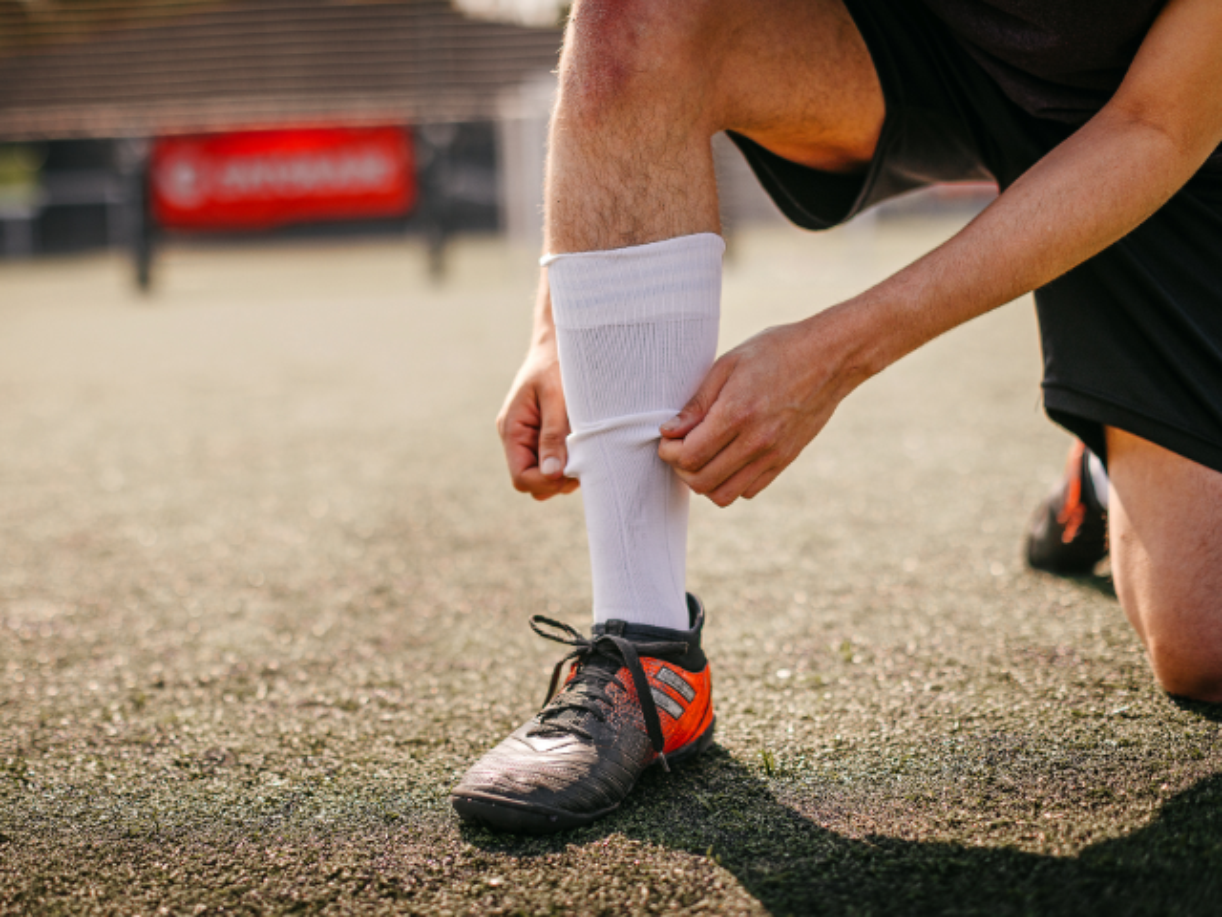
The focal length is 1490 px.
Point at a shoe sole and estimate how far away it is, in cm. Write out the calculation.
Pixel: (552, 816)
Endpoints: (466, 824), (711, 744)
Size in the image = √((711 - 466)² + (824 - 744)²) = 258 px
True size ≈ 18.6 cm
Depth = focal length · true size / size in the image = 1490 · 18.6 / 258 = 107.4 cm
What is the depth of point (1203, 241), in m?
1.28
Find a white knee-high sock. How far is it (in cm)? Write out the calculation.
Pixel: (627, 405)
Endpoints: (631, 619), (642, 245)
Size in the image = √((642 - 631)² + (619 - 245)²) = 374 px
True size ≈ 29.2 cm
Depth = focal length · true size / size in the image = 1490 · 29.2 / 374 = 116.3 cm
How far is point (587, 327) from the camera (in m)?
1.16
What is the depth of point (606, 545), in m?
1.18
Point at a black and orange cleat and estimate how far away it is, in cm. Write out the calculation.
Pixel: (596, 728)
Endpoints: (470, 824), (703, 625)
Size in the image = √((703 - 470)² + (824 - 625)²) = 306 px
True size ≈ 23.5 cm
Depth = focal length · true size / size in the image = 1490 · 23.5 / 306 = 114.4 cm
